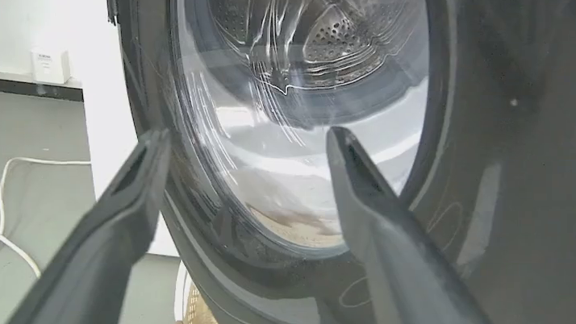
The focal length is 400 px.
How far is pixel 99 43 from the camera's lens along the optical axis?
0.462 meters

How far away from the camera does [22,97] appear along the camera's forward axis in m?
1.098

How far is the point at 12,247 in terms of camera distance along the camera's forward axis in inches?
26.67

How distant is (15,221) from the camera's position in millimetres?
725

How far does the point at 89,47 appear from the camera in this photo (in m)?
0.466

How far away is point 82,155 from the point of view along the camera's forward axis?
90.7 centimetres

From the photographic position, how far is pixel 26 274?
63.8 cm

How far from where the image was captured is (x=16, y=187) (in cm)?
79.9

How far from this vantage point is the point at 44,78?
3.489 feet
